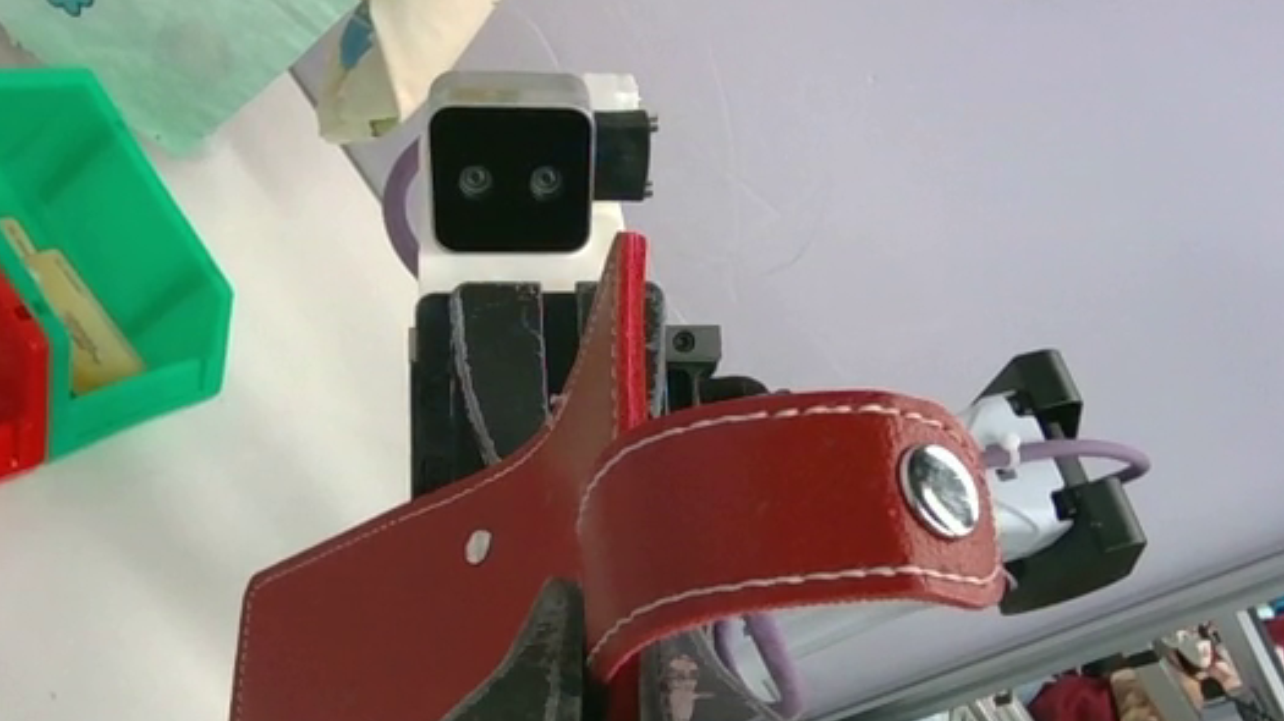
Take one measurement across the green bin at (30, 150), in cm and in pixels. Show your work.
Real size ~ 18.0 cm
Edges: (0, 72), (159, 413)
Size in the image = sqrt((159 - 0)**2 + (413 - 72)**2) = 376 px
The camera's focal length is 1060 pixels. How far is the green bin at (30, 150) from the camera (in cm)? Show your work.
Distance from the camera = focal length * real size / size in the image = 1060 * 18.0 / 376 = 50.7 cm
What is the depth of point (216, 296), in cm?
57.1
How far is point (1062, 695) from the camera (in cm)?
169.7
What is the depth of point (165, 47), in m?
0.558
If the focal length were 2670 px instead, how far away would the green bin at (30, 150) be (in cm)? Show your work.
Distance from the camera = focal length * real size / size in the image = 2670 * 18.0 / 376 = 127.8 cm
